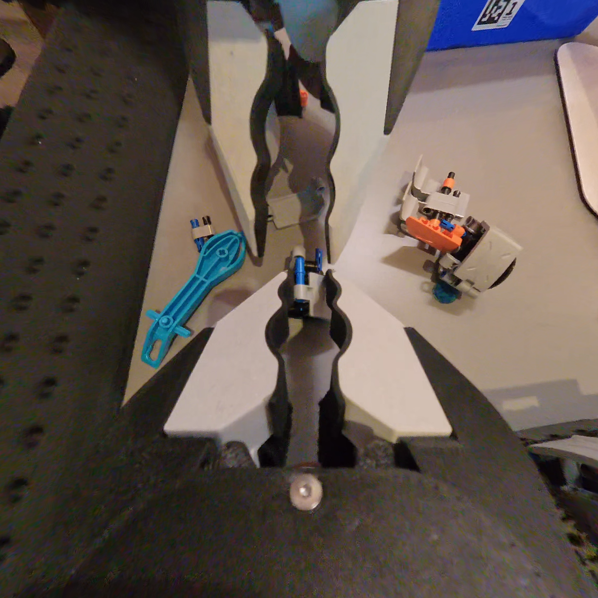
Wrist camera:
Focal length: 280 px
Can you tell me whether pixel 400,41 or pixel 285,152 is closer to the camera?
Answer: pixel 400,41
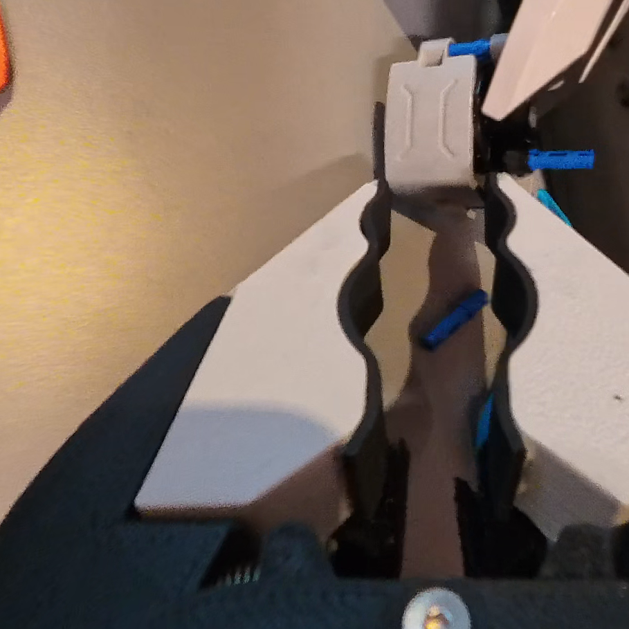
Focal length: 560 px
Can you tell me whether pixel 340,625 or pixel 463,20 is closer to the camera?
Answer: pixel 340,625
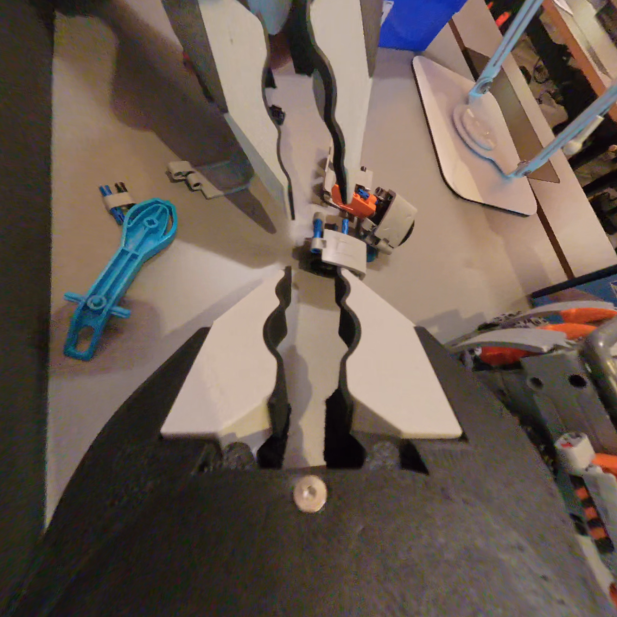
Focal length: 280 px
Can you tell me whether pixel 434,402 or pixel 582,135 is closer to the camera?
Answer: pixel 434,402
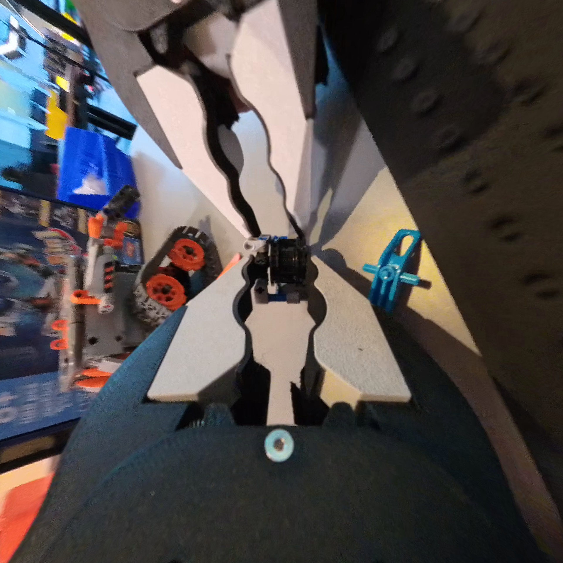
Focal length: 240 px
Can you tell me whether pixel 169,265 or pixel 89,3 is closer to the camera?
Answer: pixel 89,3
